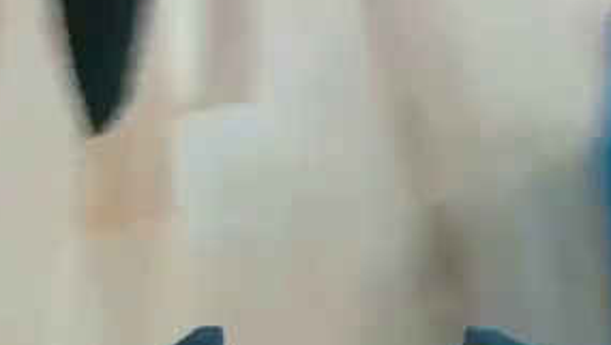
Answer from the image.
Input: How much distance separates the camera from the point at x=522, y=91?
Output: Approximately 11.3 inches
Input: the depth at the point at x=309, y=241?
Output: Approximately 10.6 inches
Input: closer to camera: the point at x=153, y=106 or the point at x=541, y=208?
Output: The point at x=541, y=208
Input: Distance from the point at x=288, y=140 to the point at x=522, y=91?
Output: Approximately 3.8 inches
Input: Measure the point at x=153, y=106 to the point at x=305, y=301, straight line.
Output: Approximately 4.5 inches
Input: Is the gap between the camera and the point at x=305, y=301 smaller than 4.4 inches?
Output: Nope
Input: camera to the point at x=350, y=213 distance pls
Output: Approximately 10.7 inches
